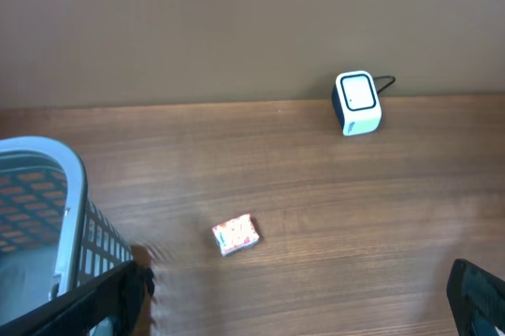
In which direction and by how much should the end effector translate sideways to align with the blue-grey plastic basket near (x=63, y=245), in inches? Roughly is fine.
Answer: 8 in left
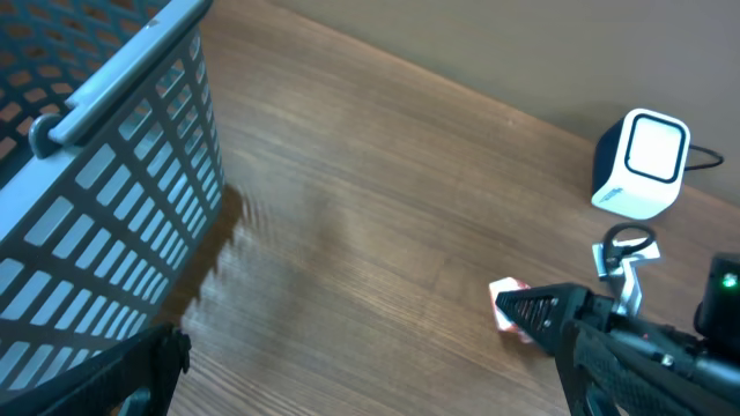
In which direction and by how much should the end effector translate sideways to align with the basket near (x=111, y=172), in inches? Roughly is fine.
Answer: 6 in left
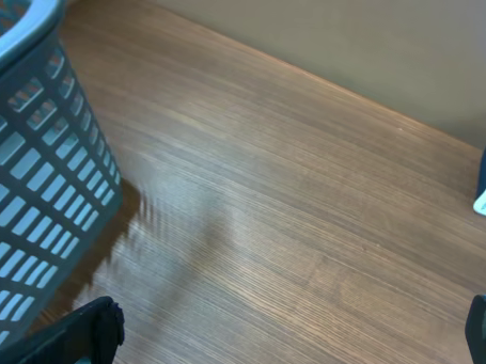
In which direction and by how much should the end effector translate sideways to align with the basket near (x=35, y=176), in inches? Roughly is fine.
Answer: 9 in left
